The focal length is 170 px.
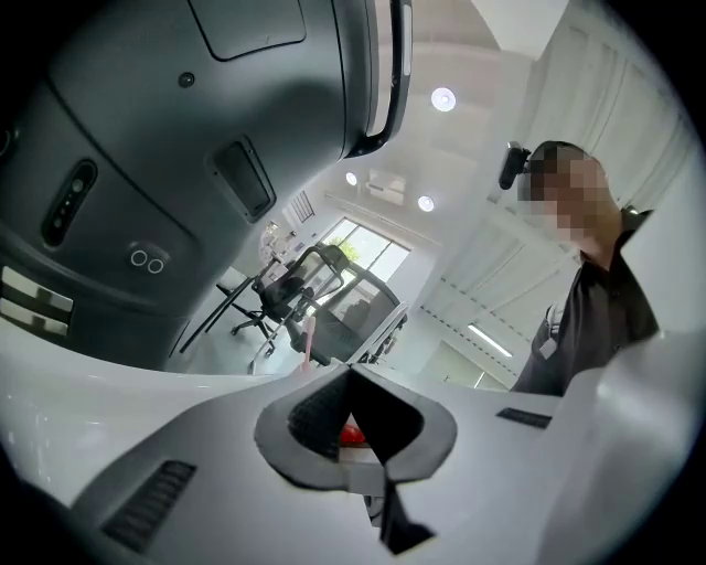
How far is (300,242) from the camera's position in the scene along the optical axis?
20.738 feet

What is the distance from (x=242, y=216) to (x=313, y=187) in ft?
22.03

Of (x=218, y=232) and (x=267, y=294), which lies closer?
(x=218, y=232)

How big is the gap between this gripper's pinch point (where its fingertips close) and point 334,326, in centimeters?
88.1

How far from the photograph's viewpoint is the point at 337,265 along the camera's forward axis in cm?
144.7

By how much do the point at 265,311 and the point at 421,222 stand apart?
5.24 m

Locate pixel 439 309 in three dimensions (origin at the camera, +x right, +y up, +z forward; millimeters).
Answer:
(2315, -656, 3966)

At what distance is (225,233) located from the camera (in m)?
0.21

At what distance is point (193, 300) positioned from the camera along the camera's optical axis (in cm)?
23.1

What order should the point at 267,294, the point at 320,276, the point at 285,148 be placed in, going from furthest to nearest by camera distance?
the point at 320,276 > the point at 267,294 > the point at 285,148

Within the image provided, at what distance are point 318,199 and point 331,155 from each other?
7.01 meters

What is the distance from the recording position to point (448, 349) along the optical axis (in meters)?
3.98

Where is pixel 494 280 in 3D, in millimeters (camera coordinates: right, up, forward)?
(2181, 48, 2049)

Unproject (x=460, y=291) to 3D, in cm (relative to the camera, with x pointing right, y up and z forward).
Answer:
(214.4, -15.2, 288.1)

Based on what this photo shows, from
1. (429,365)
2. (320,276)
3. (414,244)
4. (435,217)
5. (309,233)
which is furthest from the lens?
(309,233)

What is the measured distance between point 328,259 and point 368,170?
4.95 metres

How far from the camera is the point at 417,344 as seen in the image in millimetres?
4276

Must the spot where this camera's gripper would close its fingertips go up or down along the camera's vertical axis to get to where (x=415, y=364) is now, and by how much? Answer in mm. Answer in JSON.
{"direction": "down", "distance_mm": 2127}

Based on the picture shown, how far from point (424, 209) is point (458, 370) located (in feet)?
15.30

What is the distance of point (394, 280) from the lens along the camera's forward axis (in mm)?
5137

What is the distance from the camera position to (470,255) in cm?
208.7

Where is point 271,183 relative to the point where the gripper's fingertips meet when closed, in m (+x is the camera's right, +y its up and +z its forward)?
(-0.125, 0.205, 0.108)

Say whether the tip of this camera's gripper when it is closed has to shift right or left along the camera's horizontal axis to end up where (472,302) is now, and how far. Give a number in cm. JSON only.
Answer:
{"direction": "right", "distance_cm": 238.3}

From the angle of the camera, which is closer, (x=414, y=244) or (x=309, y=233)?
(x=414, y=244)

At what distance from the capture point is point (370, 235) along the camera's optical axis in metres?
6.25

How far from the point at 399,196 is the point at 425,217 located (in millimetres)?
1045
